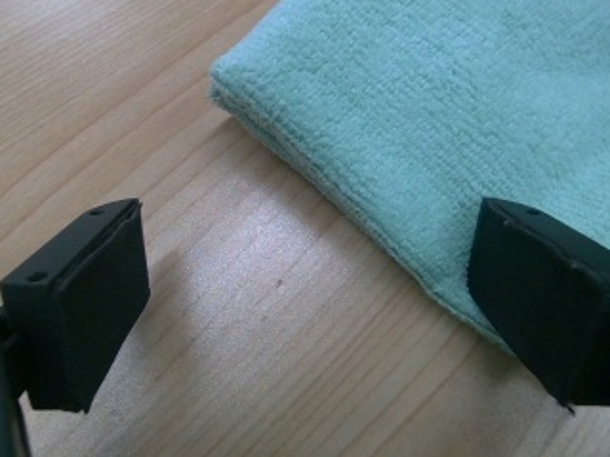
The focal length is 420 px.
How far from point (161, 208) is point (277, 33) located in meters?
0.056

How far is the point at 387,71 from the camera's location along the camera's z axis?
10.4 centimetres

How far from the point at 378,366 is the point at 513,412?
33mm

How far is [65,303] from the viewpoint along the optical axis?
6.3 cm

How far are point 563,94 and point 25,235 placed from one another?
147 mm

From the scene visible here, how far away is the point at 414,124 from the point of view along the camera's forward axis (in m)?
0.103

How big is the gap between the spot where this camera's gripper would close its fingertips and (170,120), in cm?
5.9

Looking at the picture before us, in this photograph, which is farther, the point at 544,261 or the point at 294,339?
the point at 294,339

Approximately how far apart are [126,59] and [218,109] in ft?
0.124

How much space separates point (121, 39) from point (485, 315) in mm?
140

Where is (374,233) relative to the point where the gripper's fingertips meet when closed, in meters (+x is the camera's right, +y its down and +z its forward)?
(0.013, -0.001, -0.010)

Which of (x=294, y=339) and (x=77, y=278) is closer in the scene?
(x=77, y=278)

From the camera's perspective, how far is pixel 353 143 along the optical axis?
0.101 meters

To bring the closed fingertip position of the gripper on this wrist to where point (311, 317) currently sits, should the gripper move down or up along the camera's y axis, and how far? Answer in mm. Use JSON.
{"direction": "down", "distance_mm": 21}

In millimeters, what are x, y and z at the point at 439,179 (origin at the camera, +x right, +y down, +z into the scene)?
(33, -12, 103)

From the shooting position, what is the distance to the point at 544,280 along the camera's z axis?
0.249 ft

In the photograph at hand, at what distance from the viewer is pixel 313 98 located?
100 millimetres

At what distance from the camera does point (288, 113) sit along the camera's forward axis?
99mm

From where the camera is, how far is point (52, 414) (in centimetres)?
9.4

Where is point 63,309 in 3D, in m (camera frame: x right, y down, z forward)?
(-0.038, 0.013, 0.063)

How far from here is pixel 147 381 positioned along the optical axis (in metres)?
0.098

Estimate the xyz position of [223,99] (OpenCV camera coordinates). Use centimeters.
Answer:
(-2.1, -3.3, 10.5)

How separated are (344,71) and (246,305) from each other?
0.208ft

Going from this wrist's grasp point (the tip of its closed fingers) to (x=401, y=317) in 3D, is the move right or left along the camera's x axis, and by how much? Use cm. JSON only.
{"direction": "right", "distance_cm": 2.1}

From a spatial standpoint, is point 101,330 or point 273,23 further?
point 273,23
